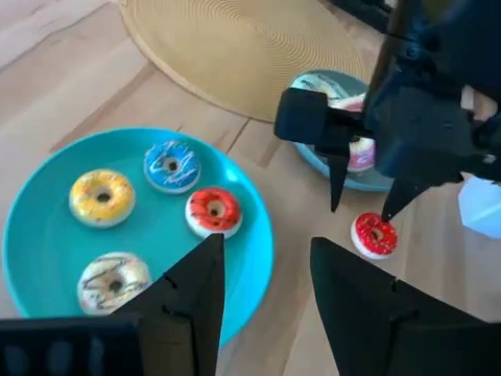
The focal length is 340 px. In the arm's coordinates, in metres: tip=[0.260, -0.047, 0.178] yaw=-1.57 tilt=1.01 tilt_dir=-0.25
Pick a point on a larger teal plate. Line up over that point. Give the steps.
Larger teal plate: pixel (42, 209)
Where the gripper would land: (161, 350)
Error right in the image ≈ -0.109 m
Error up in the image ≈ 0.091 m
Image right, in the arm's axes = (cos(yaw), sin(yaw)) = (cos(-1.57), sin(-1.57)) = (0.001, -1.000)
Image up, in the arm's axes = (-sin(yaw), cos(yaw)) = (1.000, 0.001)
Move = error right × image right + error up × image up = -0.109 × (0.001, -1.000) + 0.091 × (1.000, 0.001) = (0.091, 0.109) m
Goal = tip + move = (0.260, -0.047) + (0.091, 0.109) = (0.351, 0.062) m
Length of the move = √(0.091² + 0.109²) = 0.142 m
Already lined up (within 0.02 m)? 0.142 ≥ 0.02, so no
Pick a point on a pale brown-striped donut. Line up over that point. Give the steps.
Pale brown-striped donut: pixel (114, 277)
Where the gripper would land: (161, 350)
Error right in the image ≈ -0.045 m
Error up in the image ≈ 0.045 m
Image right, in the arm's axes = (cos(yaw), sin(yaw)) = (cos(-1.57), sin(-1.57)) = (0.001, -1.000)
Image up, in the arm's axes = (-sin(yaw), cos(yaw)) = (1.000, 0.001)
Move = error right × image right + error up × image up = -0.045 × (0.001, -1.000) + 0.045 × (1.000, 0.001) = (0.045, 0.045) m
Goal = tip + move = (0.260, -0.047) + (0.045, 0.045) = (0.305, -0.002) m
Length of the move = √(0.045² + 0.045²) = 0.064 m
Already lined up (within 0.02 m)? 0.064 ≥ 0.02, so no
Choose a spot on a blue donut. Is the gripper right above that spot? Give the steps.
Blue donut: pixel (172, 166)
Where the gripper would land: (161, 350)
Error right in the image ≈ -0.016 m (as if seen from straight overhead; perspective puts the point's pixel right of the landing spot)
Error up in the image ≈ 0.149 m
Image right, in the arm's axes = (cos(yaw), sin(yaw)) = (cos(-1.57), sin(-1.57)) = (0.001, -1.000)
Image up, in the arm's axes = (-sin(yaw), cos(yaw)) = (1.000, 0.001)
Move = error right × image right + error up × image up = -0.016 × (0.001, -1.000) + 0.149 × (1.000, 0.001) = (0.149, 0.016) m
Goal = tip + move = (0.260, -0.047) + (0.149, 0.016) = (0.409, -0.031) m
Length of the move = √(0.149² + 0.016²) = 0.150 m
Lined up (within 0.02 m)? 0.150 ≥ 0.02, so no
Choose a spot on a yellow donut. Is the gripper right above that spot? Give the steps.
Yellow donut: pixel (101, 195)
Where the gripper would land: (161, 350)
Error right in the image ≈ -0.069 m
Error up in the image ≈ 0.110 m
Image right, in the arm's axes = (cos(yaw), sin(yaw)) = (cos(-1.57), sin(-1.57)) = (0.001, -1.000)
Image up, in the arm's axes = (-sin(yaw), cos(yaw)) = (1.000, 0.001)
Move = error right × image right + error up × image up = -0.069 × (0.001, -1.000) + 0.110 × (1.000, 0.001) = (0.110, 0.069) m
Goal = tip + move = (0.260, -0.047) + (0.110, 0.069) = (0.370, 0.022) m
Length of the move = √(0.110² + 0.069²) = 0.130 m
Lined up (within 0.02 m)? 0.130 ≥ 0.02, so no
